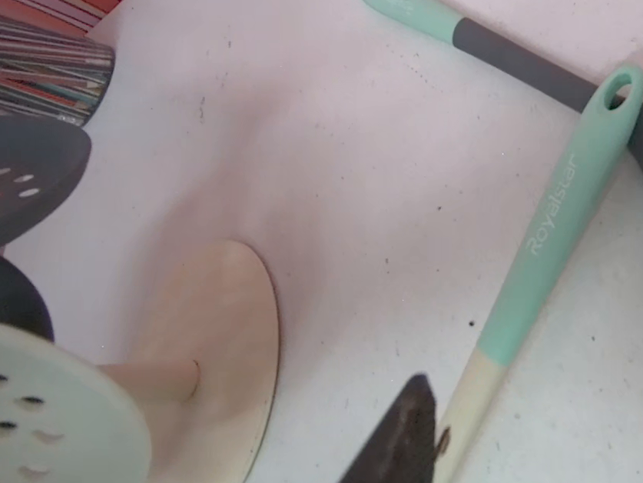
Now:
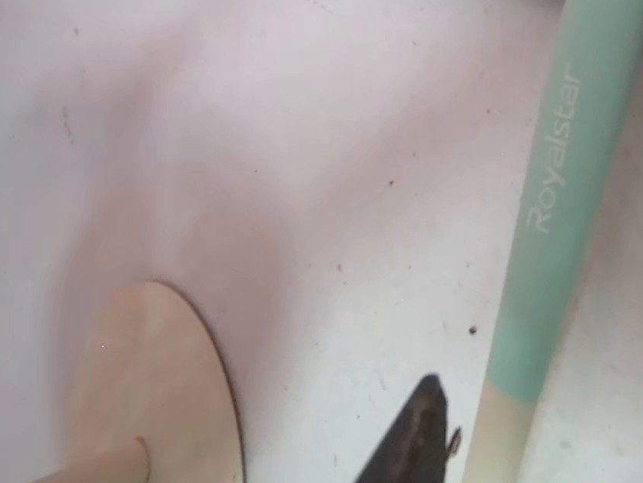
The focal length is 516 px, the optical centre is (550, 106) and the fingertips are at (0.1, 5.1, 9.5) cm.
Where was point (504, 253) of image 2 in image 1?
[505, 271]
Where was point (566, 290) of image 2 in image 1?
[541, 305]
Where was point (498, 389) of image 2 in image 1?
[485, 357]
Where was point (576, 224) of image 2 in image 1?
[555, 253]
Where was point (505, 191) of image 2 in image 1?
[515, 229]
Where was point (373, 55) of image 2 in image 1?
[448, 119]
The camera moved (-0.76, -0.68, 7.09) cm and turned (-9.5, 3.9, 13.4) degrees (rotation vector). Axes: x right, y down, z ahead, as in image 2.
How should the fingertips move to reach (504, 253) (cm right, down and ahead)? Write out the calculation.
In image 1: (505, 271)
Lens distortion: small, but non-square pixels can throw off triangulation
Depth by eye ~ 15.4 cm
Right of the camera ~ -1.4 cm
Down from the camera ~ 4.1 cm
Offset = (right, down, depth) - fingertips = (-1.4, 4.1, 15.4) - (0.1, 5.1, 9.5) = (-1.5, -1.0, 5.9) cm
Would closing now pinch that exact spot? no
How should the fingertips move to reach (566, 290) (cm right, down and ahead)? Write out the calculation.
In image 1: (541, 305)
Lens distortion: small, but non-square pixels can throw off triangulation
Depth by eye ~ 12.1 cm
Right of the camera ~ 0.4 cm
Down from the camera ~ 4.0 cm
Offset = (right, down, depth) - fingertips = (0.4, 4.0, 12.1) - (0.1, 5.1, 9.5) = (0.3, -1.1, 2.6) cm
Would closing now pinch that exact spot? no
